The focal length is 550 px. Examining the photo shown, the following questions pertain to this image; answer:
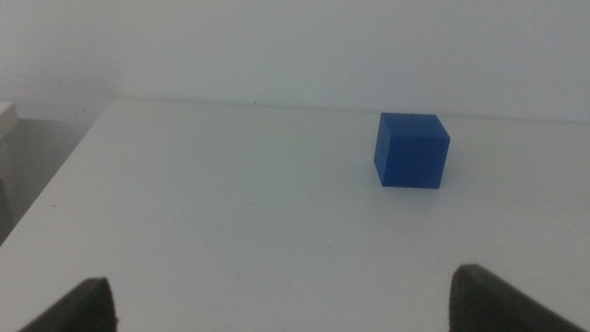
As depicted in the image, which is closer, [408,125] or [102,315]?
[102,315]

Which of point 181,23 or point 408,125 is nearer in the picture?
point 408,125

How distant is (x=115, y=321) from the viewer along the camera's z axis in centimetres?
11.7

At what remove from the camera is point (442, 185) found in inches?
19.71

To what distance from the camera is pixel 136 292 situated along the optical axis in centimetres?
35.9

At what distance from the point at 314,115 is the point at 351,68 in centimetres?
6.7

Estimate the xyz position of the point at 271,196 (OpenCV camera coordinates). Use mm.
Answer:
(-20, 27, 472)

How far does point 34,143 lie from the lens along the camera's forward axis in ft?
2.246

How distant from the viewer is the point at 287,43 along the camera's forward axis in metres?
0.607

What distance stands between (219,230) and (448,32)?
34.1cm

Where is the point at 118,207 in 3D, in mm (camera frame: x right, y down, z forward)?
(-145, 34, 446)

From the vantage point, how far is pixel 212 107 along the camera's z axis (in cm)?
63.9

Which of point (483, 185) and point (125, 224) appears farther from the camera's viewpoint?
point (483, 185)

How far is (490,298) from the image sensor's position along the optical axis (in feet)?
0.325

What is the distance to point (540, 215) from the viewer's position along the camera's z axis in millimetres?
464

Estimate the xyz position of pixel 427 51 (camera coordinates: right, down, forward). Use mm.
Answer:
(144, -125, 607)

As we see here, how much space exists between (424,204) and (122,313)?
0.859 ft

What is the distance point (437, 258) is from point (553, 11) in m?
0.329

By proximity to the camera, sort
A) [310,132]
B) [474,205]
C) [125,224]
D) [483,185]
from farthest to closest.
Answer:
1. [310,132]
2. [483,185]
3. [474,205]
4. [125,224]

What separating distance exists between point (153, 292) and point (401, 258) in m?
0.178

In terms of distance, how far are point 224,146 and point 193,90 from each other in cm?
12.2

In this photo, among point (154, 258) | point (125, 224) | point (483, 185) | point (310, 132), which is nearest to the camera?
point (154, 258)

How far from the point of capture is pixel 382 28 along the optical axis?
0.596 metres
